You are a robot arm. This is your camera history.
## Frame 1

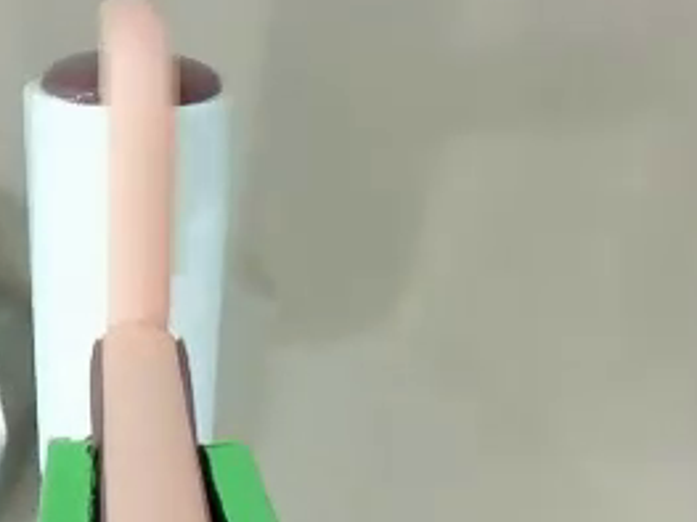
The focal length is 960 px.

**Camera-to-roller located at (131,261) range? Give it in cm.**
approximately 16.6 cm

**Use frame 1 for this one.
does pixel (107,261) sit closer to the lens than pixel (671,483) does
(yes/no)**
yes

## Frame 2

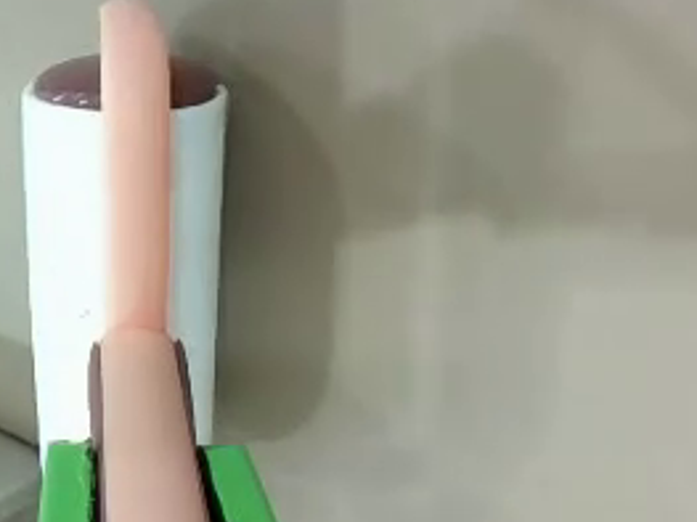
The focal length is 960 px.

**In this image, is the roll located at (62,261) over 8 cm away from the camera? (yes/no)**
yes

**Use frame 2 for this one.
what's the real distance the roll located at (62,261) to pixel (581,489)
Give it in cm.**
approximately 12.1 cm

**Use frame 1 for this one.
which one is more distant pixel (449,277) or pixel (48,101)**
pixel (449,277)

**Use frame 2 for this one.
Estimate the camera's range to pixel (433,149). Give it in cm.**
approximately 19.5 cm

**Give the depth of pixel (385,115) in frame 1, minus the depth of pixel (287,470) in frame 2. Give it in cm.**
4.4 cm

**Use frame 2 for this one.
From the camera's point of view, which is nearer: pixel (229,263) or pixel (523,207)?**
pixel (523,207)

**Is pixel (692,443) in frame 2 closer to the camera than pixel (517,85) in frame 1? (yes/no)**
yes

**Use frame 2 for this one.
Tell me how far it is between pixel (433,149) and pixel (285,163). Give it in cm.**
approximately 3.7 cm

